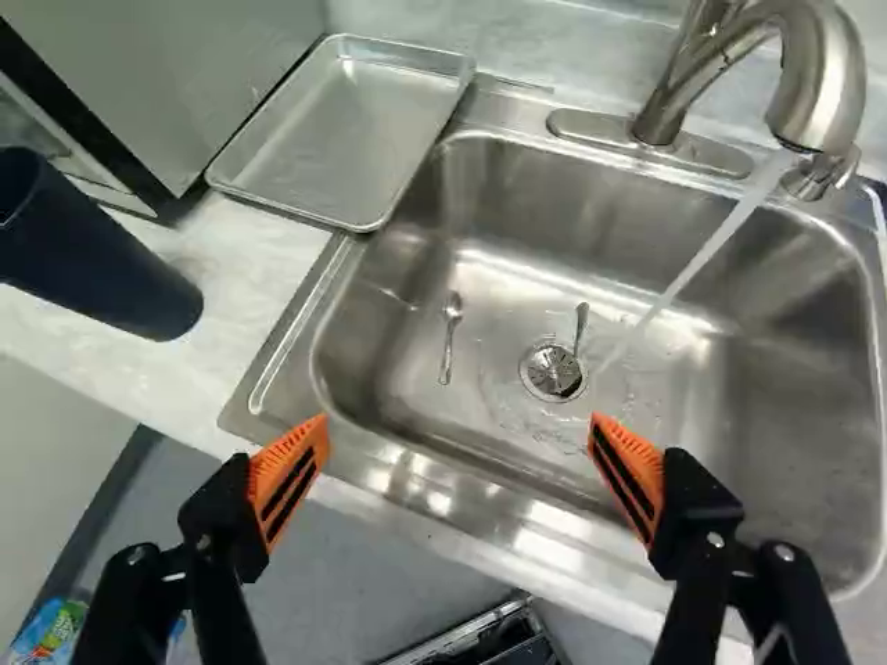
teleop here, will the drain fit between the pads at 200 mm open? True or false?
True
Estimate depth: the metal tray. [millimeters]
About 421 mm
